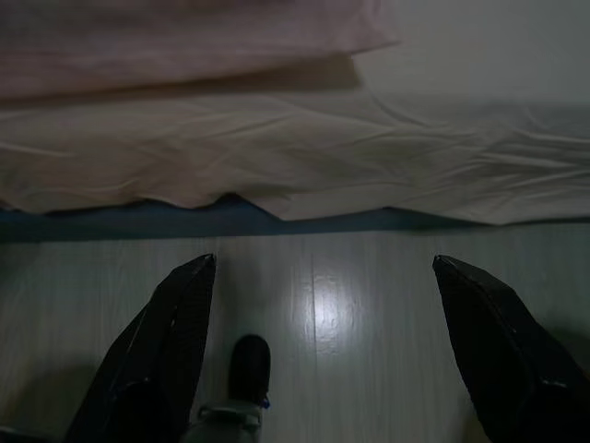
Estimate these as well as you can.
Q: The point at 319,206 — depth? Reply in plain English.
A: In this image, the depth of the point at 319,206 is roughly 0.464 m.
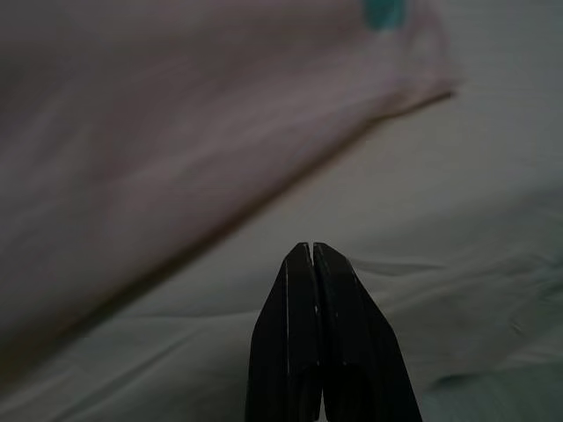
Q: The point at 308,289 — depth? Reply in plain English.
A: In this image, the depth of the point at 308,289 is roughly 0.083 m.
